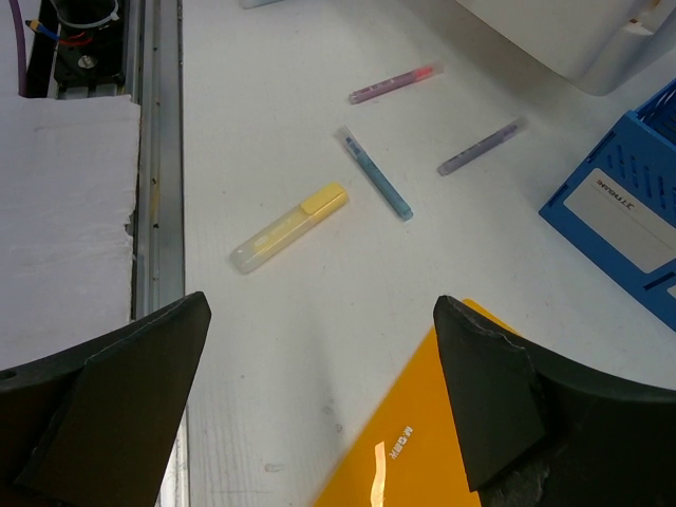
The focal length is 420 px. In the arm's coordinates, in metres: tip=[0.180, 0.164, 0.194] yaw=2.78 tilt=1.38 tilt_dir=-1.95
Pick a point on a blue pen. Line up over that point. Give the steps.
Blue pen: at (375, 174)
Going straight down, the gripper lands at: (311, 396)
Offset right in the image ≈ 0.053 m
Offset up in the image ≈ 0.201 m
Image right, in the arm's axes = (cos(yaw), sin(yaw)) = (cos(2.78), sin(2.78)) = (-0.935, 0.354)
Image up, in the arm's axes = (-sin(yaw), cos(yaw)) = (-0.354, -0.935)
Move = offset right × image right + offset up × image up = 0.053 × (-0.935, 0.354) + 0.201 × (-0.354, -0.935) = (-0.121, -0.169) m
Target = tip + move = (0.180, 0.164) + (-0.121, -0.169) = (0.059, -0.005) m
Length of the move = √((-0.121)² + (-0.169)²) = 0.208 m
Lined up before the move (within 0.02 m)? 0.208 ≥ 0.02, so no
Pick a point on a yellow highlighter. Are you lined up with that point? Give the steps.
Yellow highlighter: at (288, 226)
Going straight down, the gripper lands at: (311, 396)
Offset right in the image ≈ -0.025 m
Offset up in the image ≈ 0.139 m
Image right, in the arm's axes = (cos(yaw), sin(yaw)) = (cos(2.78), sin(2.78)) = (-0.935, 0.354)
Image up, in the arm's axes = (-sin(yaw), cos(yaw)) = (-0.354, -0.935)
Move = offset right × image right + offset up × image up = -0.025 × (-0.935, 0.354) + 0.139 × (-0.354, -0.935) = (-0.026, -0.139) m
Target = tip + move = (0.180, 0.164) + (-0.026, -0.139) = (0.154, 0.025) m
Length of the move = √((-0.026)² + (-0.139)²) = 0.141 m
Lined up (within 0.02 m)? 0.141 ≥ 0.02, so no
